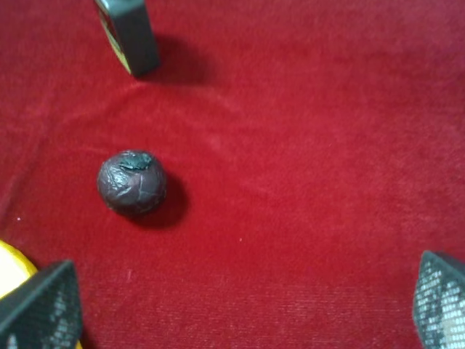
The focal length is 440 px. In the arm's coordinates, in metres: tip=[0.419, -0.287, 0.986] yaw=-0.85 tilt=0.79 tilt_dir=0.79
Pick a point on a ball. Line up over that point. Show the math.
Ball: pixel (131, 183)
Where the gripper would land: (258, 338)
Gap right in the picture ≈ -0.100 m
Gap up in the picture ≈ 0.118 m
Picture right, in the arm's axes = (cos(yaw), sin(yaw)) = (cos(-0.85), sin(-0.85)) = (0.660, -0.751)
Picture up, in the arm's axes = (-sin(yaw), cos(yaw)) = (0.751, 0.660)
Move = gap right × picture right + gap up × picture up = -0.100 × (0.660, -0.751) + 0.118 × (0.751, 0.660) = (0.023, 0.153) m
Goal = tip + move = (0.419, -0.287) + (0.023, 0.153) = (0.442, -0.134) m
Distance to move = √(0.023² + 0.153²) = 0.155 m
Lined up before the move (within 0.02 m)? 0.155 ≥ 0.02, so no
